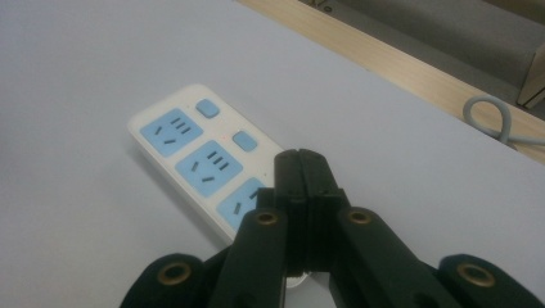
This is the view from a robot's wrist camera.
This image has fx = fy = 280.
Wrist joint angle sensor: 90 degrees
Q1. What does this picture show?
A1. It shows a black gripper over a white and light blue power strip on a pale surface.

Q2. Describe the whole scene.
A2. A white power strip with light blue socket panels and buttons lies on a pale, smooth surface. A black gripper reaches in from the bottom and covers part of it. A wooden edge runs across the upper right, where a looped grey cable can be seen.

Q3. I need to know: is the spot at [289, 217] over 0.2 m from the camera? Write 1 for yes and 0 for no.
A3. 0

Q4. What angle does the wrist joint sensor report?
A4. 90 degrees

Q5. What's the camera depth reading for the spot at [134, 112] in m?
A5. 0.247 m.

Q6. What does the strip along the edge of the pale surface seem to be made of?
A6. It seems to be made of light-coloured wood.

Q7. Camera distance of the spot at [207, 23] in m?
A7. 0.329 m.

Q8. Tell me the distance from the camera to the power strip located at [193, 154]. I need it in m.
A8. 0.194 m.

